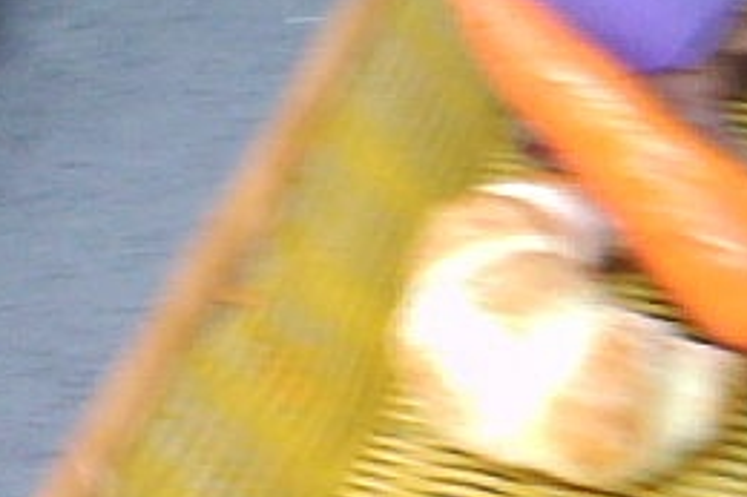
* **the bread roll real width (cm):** 5.3
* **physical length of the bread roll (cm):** 9.0
